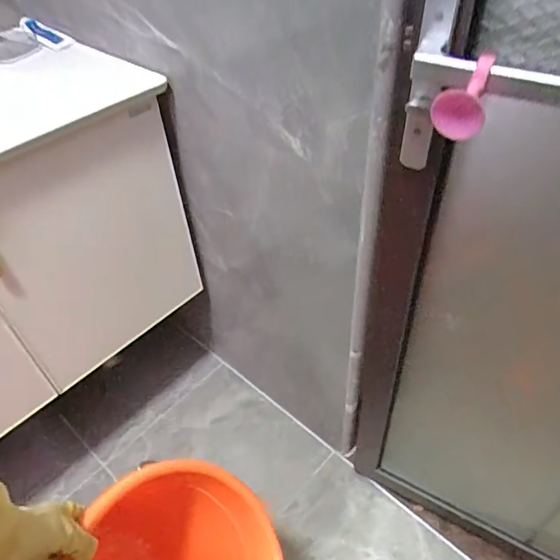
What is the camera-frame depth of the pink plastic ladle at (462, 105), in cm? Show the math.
Opposite edges: (482, 54), (466, 140)
True size across the view ≈ 7.3 cm
Size in the image = √((482 − 466)² + (140 − 54)²) = 87 px
Focal length ≈ 480 px
Distance from the camera = focal length × true size / size in the image = 480 × 7.3 / 87 = 40.3 cm
